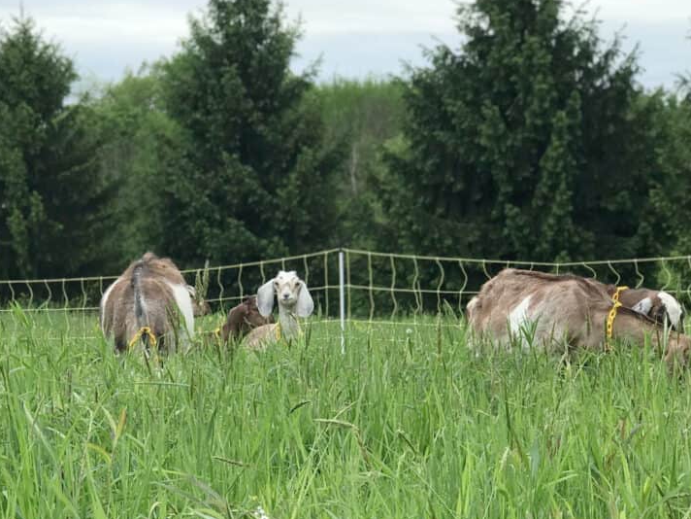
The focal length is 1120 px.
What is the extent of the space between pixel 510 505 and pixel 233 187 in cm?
2277

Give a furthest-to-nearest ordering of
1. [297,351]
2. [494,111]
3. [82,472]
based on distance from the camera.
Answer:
[494,111] > [297,351] > [82,472]

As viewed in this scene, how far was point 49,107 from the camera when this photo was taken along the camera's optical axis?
28178 mm

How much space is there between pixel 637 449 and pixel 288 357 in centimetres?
186

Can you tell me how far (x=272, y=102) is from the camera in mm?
27244

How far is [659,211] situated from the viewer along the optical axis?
23284 mm

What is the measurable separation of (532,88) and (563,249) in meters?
3.49

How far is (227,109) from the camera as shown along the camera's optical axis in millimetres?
26364

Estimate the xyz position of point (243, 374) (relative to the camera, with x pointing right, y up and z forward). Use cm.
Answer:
(-41, -46, 450)

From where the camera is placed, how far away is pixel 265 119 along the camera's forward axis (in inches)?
1055

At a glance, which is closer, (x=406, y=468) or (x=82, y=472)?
(x=82, y=472)

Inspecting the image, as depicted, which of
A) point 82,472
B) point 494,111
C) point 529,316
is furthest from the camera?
point 494,111

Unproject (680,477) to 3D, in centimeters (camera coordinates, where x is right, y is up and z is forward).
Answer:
(101, -66, 342)

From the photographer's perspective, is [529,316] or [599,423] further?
[529,316]

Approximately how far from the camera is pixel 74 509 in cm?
276

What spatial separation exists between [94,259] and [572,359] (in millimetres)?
21543

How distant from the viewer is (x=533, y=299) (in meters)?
7.86

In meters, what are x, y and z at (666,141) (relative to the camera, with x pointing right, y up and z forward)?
(7.40, 2.72, 26.02)

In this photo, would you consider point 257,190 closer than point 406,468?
No

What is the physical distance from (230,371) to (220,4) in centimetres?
2411

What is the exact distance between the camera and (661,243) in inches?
970

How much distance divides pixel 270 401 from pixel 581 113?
68.1 feet

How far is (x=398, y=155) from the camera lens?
25.3 meters
